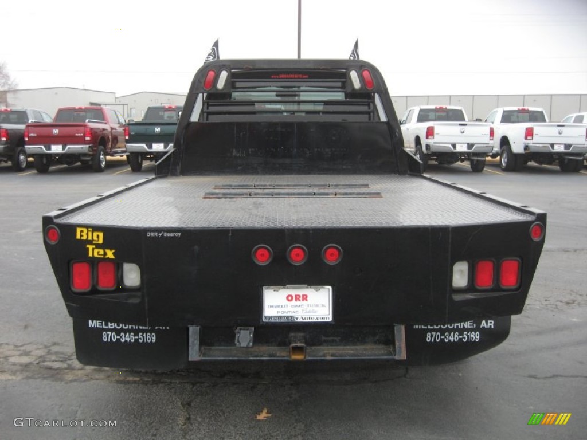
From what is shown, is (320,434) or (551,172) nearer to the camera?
(320,434)

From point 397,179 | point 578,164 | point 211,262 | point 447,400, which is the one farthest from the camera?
point 578,164

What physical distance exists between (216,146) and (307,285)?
2480 millimetres

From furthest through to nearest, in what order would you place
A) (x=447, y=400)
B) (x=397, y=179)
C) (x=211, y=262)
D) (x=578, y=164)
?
(x=578, y=164), (x=397, y=179), (x=447, y=400), (x=211, y=262)

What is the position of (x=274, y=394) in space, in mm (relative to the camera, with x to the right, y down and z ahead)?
(-110, 1031, 3389)

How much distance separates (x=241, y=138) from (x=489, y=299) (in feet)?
8.89

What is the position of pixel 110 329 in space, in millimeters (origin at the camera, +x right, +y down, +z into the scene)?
(-965, 575, 3023)

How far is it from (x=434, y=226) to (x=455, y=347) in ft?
2.67

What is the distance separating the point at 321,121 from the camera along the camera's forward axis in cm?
485

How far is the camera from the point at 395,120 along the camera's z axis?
4.83 meters

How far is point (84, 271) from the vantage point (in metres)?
2.72

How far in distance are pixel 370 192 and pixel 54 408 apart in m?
2.28

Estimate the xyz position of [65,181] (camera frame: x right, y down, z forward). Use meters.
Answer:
(-5.79, -0.97, 14.55)

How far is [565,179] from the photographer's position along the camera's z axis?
51.3ft

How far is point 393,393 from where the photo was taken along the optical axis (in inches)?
134

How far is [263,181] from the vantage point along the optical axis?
174 inches

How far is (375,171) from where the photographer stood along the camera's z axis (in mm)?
4863

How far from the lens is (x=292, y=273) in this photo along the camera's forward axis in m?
2.64

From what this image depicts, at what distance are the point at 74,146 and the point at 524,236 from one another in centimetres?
1485

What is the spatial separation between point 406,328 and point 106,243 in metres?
1.54

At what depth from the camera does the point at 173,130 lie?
15219 mm

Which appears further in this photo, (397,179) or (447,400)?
(397,179)

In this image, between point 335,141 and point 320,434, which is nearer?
point 320,434
